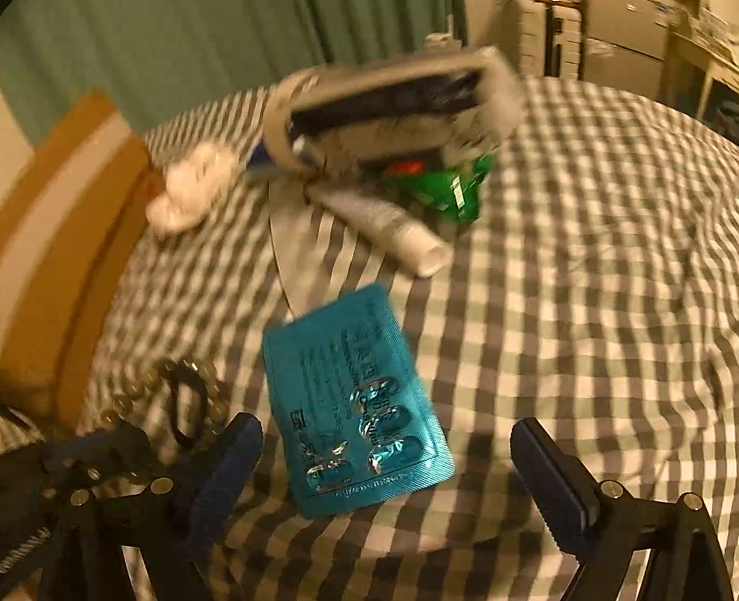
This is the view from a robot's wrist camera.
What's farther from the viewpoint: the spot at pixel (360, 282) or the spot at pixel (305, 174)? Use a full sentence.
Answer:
Of the spot at pixel (360, 282) and the spot at pixel (305, 174), the one farther from the camera is the spot at pixel (305, 174).
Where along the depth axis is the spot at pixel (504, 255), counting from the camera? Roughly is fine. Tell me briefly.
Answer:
The depth of the spot at pixel (504, 255) is 6in.
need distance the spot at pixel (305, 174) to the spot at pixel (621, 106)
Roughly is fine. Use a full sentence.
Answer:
Taking depth into account, the spot at pixel (305, 174) and the spot at pixel (621, 106) are 11in apart.
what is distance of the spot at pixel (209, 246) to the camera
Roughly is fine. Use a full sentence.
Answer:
From where the picture was taken, the spot at pixel (209, 246) is about 9in away.
